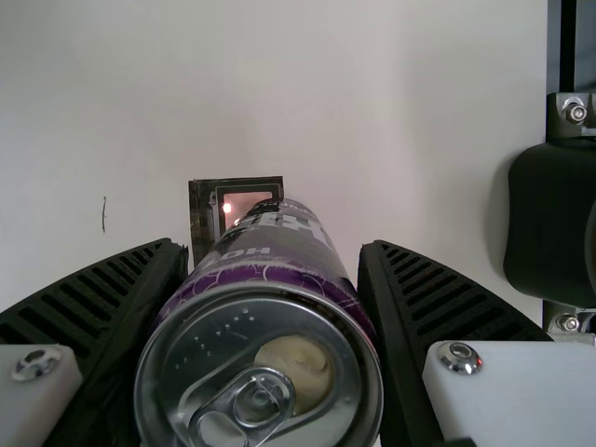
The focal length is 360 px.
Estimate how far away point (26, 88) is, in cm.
22.0
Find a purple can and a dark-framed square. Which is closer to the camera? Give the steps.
Purple can: pixel (261, 321), depth ~ 8.3 cm
Dark-framed square: pixel (244, 200), depth ~ 22.7 cm
Comparison: 8.3 < 22.7
Closer: purple can
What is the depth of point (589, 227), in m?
0.165
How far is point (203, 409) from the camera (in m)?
0.080
